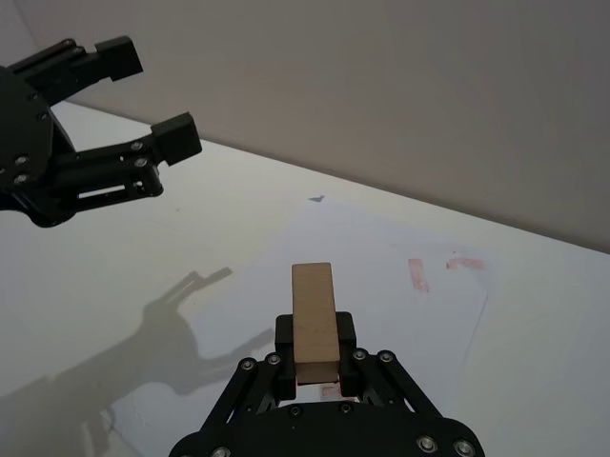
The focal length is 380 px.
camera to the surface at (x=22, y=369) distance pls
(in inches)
around 11.7 in
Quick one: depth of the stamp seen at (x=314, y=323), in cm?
around 15.6 cm
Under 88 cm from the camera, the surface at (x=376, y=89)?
yes
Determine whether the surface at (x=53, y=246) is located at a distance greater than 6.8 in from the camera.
yes
